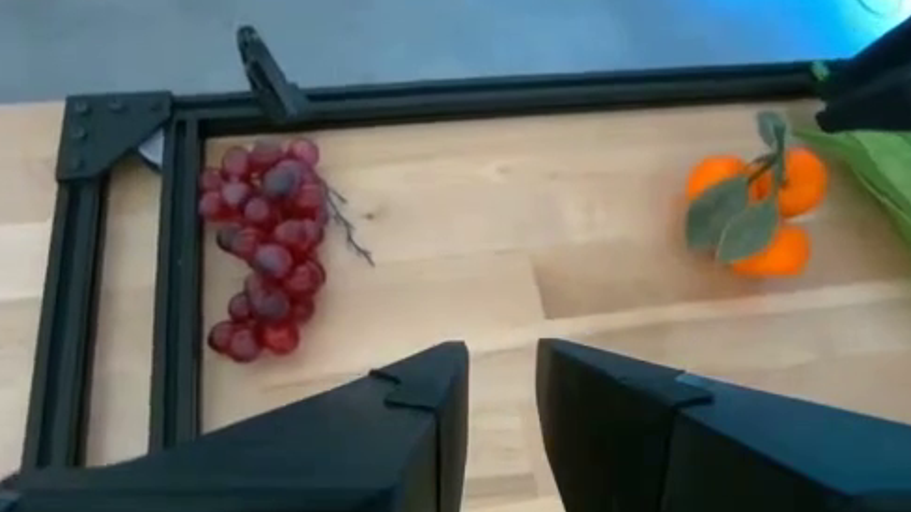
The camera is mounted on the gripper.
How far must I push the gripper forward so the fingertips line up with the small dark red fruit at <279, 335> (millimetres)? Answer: The forward distance from the fingertips along the gripper's pointing direction to the small dark red fruit at <279, 335> is 173 mm.
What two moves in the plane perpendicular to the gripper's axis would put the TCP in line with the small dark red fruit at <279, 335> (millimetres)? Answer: To center the small dark red fruit at <279, 335> on the tool axis, the gripper moves 90 mm to the left and 77 mm down.
